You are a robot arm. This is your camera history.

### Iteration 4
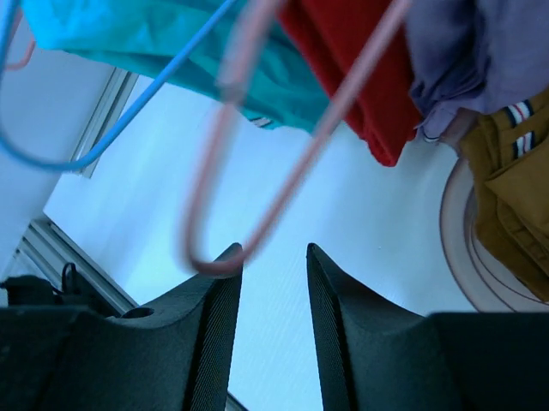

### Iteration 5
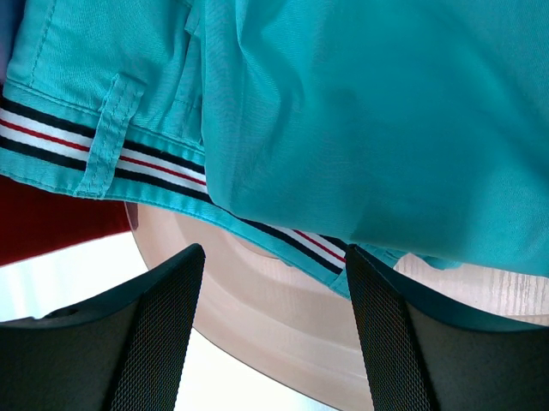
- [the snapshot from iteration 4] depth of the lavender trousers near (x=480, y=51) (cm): 21.4
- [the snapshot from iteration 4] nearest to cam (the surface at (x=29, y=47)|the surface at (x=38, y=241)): surface at (x=29, y=47)
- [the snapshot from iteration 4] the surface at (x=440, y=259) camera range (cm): 34.4
